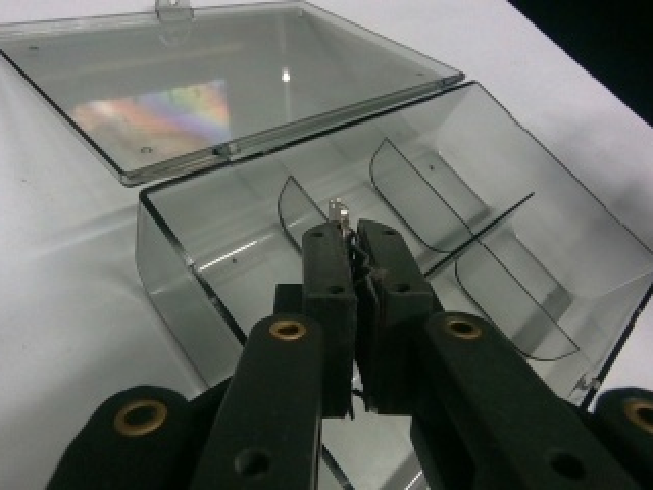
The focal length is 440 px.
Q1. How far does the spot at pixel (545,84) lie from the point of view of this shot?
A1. about 14.9 in

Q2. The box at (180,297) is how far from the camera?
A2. about 4.7 in

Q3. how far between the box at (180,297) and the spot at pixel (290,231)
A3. about 2.8 in

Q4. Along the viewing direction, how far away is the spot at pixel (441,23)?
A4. about 14.2 in

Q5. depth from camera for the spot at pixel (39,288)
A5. about 5.2 in

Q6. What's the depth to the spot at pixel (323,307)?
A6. about 3.1 in

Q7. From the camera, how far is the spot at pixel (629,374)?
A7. about 8.9 in

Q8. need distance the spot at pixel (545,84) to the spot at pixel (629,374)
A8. about 10.0 in

